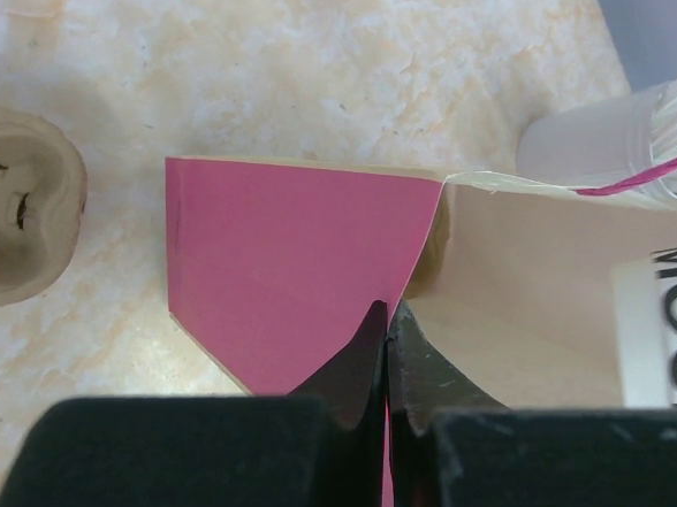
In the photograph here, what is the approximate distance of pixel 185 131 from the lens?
1.261 ft

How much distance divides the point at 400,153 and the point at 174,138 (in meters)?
0.196

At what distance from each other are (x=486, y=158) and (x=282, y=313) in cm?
37.3

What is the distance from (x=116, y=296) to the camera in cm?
37.0

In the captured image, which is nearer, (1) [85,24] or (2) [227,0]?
(1) [85,24]

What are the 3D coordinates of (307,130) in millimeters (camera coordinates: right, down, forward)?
(-25, -104, 423)

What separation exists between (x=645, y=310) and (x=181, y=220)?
265 mm

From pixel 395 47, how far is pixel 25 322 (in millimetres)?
366

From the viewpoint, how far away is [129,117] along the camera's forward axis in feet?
1.210

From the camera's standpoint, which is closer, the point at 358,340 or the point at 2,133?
the point at 358,340

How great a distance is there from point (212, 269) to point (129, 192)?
5.56 inches

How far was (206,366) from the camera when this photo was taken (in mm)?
397

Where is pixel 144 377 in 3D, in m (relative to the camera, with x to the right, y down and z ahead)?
(-0.141, 0.091, 0.379)

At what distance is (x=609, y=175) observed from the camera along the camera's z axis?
1.398 ft

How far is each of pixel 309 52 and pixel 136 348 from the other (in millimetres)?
272

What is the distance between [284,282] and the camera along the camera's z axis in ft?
0.637

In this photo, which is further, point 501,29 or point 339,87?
point 501,29

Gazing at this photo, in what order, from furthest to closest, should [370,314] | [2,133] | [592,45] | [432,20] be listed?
[592,45] > [432,20] > [2,133] > [370,314]

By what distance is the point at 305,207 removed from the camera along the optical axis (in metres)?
0.178

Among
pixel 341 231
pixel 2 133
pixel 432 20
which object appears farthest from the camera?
pixel 432 20

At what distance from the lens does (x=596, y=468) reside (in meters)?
0.029

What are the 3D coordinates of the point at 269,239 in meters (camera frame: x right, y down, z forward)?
(-0.027, -0.006, 0.205)

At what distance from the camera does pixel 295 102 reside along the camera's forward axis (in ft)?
1.371
